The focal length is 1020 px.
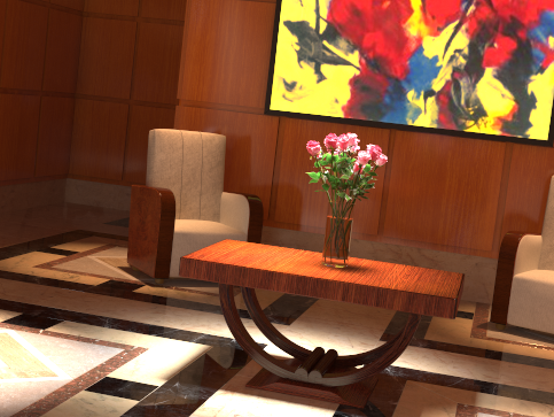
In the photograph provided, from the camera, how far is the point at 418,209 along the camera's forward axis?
7147mm

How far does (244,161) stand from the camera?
739 centimetres

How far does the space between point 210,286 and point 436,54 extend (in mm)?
2209

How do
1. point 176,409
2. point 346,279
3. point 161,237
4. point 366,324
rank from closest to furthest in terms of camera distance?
point 176,409 < point 346,279 < point 366,324 < point 161,237

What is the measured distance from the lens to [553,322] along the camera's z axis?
605 cm

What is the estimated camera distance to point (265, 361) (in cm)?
442

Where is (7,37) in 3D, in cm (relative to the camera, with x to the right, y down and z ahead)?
(-227, -144, 848)

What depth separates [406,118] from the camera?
7.05m

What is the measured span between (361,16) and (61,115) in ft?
12.4

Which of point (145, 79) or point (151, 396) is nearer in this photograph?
point (151, 396)

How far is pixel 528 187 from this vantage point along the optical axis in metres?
6.97

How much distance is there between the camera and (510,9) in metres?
6.84

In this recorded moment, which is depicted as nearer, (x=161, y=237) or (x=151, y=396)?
(x=151, y=396)

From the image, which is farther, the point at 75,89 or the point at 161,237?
the point at 75,89

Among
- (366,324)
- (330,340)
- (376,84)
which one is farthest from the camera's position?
(376,84)

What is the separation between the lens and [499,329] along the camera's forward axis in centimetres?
624

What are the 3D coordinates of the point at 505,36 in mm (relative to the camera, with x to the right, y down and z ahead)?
(1529, -1155, 6862)

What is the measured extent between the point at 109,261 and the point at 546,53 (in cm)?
329

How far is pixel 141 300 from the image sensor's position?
233 inches

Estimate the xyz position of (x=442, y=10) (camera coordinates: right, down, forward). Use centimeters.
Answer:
(112, -134, 694)

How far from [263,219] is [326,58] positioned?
1.29 m

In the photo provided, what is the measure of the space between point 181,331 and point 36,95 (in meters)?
4.55

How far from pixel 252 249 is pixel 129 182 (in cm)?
539
